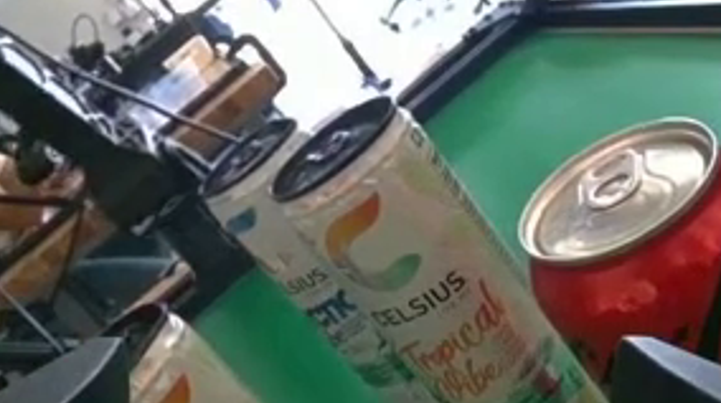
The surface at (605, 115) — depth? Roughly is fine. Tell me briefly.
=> I'd say 57 centimetres.
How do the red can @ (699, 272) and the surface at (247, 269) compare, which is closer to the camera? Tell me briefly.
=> The red can @ (699, 272) is closer to the camera.
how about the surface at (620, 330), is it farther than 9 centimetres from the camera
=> Yes
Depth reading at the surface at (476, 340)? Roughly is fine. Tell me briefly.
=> Roughly 30 centimetres from the viewpoint.
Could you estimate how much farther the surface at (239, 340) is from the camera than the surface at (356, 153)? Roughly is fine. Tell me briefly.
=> Around 38 centimetres deeper.
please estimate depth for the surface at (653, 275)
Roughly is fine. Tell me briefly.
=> Maybe 20 centimetres.
